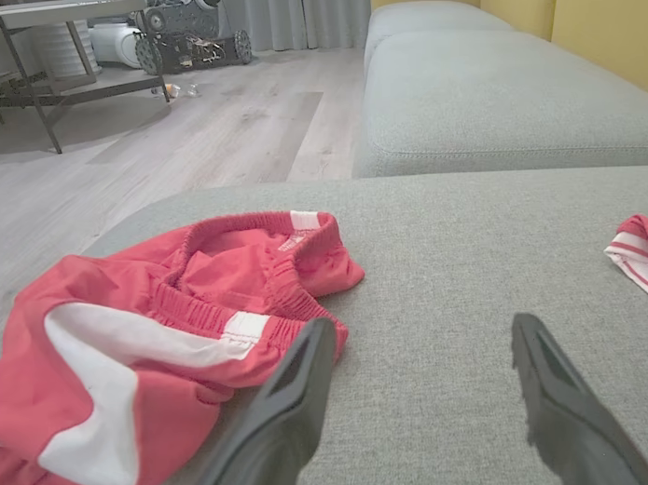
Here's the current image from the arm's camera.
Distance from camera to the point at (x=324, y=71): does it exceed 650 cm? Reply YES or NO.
NO
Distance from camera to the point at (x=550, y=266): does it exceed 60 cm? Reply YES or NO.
NO
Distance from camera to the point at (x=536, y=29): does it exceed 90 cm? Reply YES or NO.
YES
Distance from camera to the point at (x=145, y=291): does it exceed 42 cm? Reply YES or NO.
NO
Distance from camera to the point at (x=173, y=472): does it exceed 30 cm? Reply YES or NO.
NO
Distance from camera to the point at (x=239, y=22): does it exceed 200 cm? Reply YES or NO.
YES
